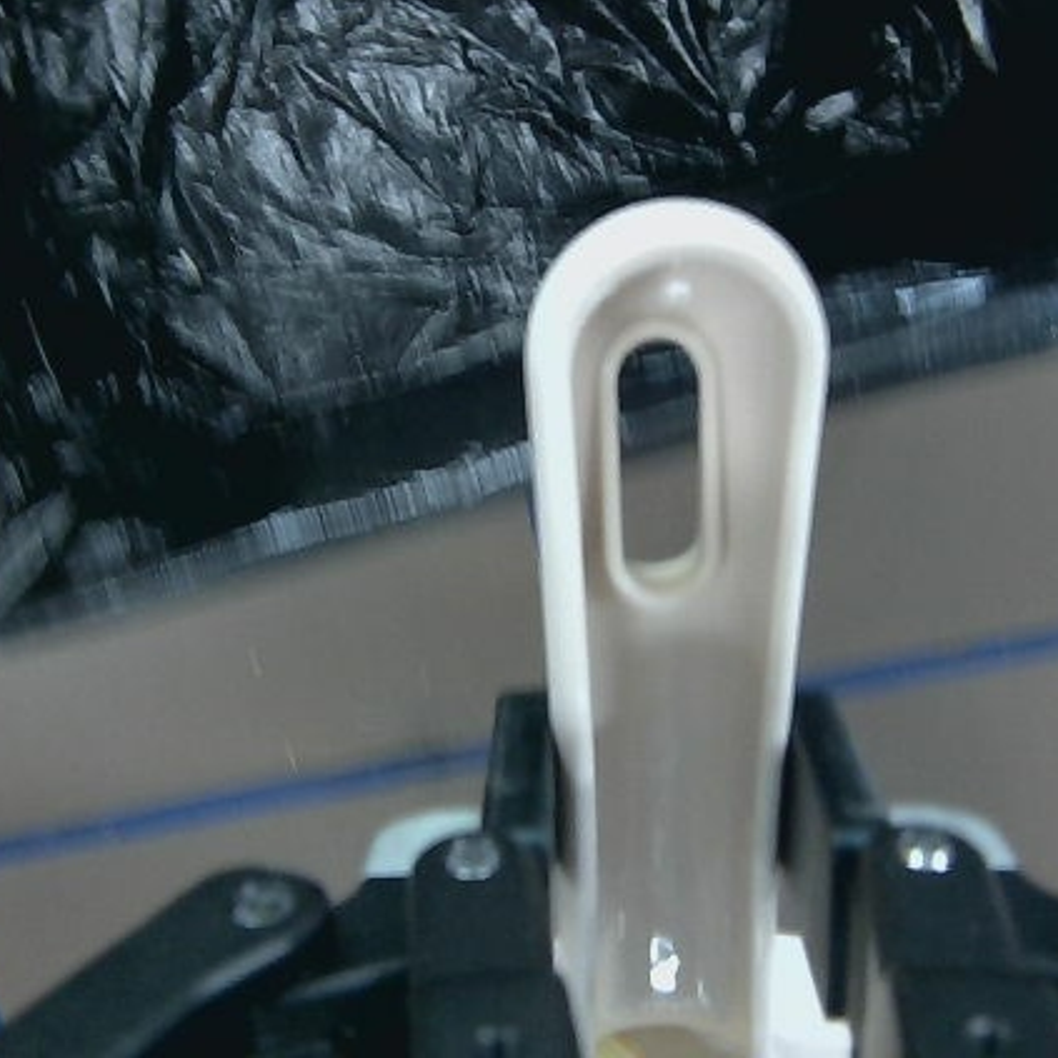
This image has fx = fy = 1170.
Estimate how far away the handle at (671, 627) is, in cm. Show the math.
Actual size: about 3.2 cm
Edges: (546, 627), (796, 627)
Size in the image = 796 - 546 = 250 px
Depth = focal length * actual size / size in the image = 1170 * 3.2 / 250 = 15.0 cm
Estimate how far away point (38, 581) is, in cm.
32.2
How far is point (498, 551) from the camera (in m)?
0.391
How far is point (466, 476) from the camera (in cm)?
28.9
